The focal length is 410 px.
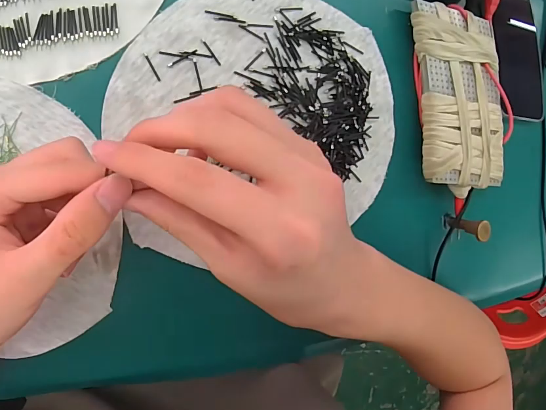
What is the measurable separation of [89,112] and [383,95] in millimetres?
194

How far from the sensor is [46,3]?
0.632 feet

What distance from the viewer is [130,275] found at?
242 mm

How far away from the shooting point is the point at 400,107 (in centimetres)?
27.8

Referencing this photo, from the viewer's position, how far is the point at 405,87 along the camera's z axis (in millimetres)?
277

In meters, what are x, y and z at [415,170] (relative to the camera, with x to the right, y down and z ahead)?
(0.109, -0.029, 0.292)

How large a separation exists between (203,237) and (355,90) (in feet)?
0.507

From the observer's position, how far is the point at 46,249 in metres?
0.146

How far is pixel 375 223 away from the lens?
28.8 cm

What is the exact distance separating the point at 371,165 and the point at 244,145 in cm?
15.0

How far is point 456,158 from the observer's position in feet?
0.886

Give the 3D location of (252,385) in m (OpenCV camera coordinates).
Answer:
(-0.010, 0.139, 0.293)

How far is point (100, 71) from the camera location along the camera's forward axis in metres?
0.213

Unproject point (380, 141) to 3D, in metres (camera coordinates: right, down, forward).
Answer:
(0.078, -0.046, 0.279)

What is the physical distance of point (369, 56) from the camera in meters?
0.265

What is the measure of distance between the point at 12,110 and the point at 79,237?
11.1 centimetres
